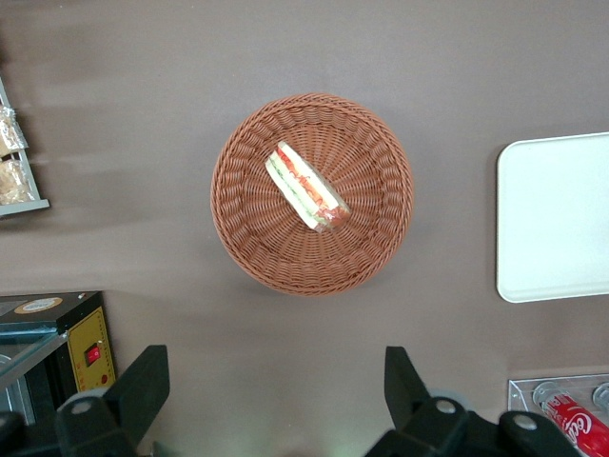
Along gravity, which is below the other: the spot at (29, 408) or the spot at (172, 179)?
The spot at (172, 179).
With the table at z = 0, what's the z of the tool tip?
43.7 centimetres.
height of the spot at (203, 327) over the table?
0.0 centimetres.
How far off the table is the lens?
58.6 centimetres.
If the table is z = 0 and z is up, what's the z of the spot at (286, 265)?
2.2 centimetres.
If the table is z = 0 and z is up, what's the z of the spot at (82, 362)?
9.0 centimetres.
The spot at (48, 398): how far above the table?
13.8 centimetres.
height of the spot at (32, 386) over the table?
13.9 centimetres.
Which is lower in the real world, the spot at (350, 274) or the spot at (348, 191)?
The spot at (348, 191).
